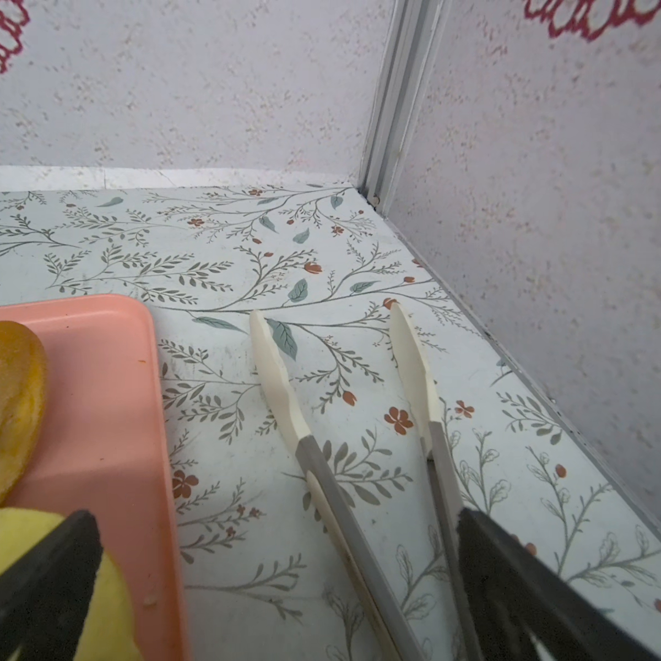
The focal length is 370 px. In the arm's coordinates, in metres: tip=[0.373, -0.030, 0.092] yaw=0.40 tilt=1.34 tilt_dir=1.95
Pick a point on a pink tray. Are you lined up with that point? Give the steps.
Pink tray: pixel (99, 464)
Where the gripper would land if it went straight down: (265, 623)
Error right in the image ≈ -0.084 m
Error up in the image ≈ 0.058 m
Image right, in the arm's axes = (cos(yaw), sin(yaw)) = (cos(0.40), sin(0.40)) = (0.921, 0.389)
Image up, in the arm's axes = (-sin(yaw), cos(yaw)) = (-0.389, 0.921)
Move = error right × image right + error up × image up = -0.084 × (0.921, 0.389) + 0.058 × (-0.389, 0.921) = (-0.100, 0.021) m
Goal = tip + move = (0.373, -0.030) + (-0.100, 0.021) = (0.273, -0.009) m
Distance to move = √((-0.100)² + 0.021²) = 0.102 m
Lined up (within 0.02 m)? 0.102 ≥ 0.02, so no
